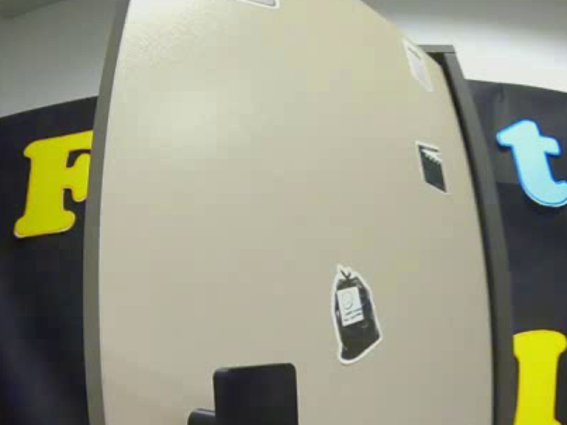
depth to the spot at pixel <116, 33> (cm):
17
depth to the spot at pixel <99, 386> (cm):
12
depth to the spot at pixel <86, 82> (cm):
138
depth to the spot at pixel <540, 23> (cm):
140
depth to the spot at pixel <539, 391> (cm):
82
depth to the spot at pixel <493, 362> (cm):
35
